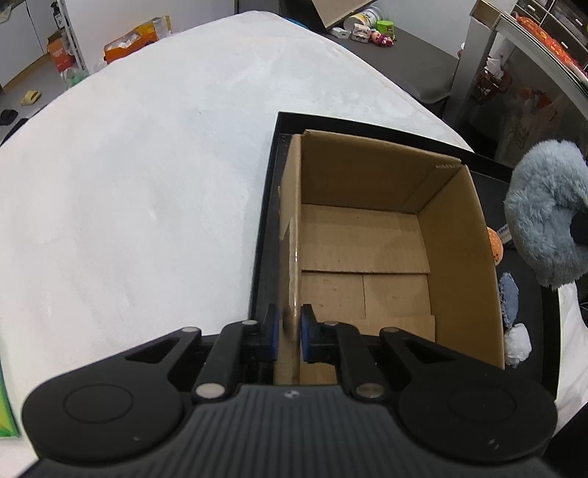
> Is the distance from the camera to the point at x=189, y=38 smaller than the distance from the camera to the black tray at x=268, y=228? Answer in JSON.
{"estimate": false}
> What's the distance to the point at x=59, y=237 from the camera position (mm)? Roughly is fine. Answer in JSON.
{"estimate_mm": 243}
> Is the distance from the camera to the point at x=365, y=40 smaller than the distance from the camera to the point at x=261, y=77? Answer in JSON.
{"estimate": false}
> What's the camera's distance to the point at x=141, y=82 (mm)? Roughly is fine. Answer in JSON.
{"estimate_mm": 360}
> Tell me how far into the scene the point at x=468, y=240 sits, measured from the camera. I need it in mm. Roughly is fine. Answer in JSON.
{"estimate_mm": 193}
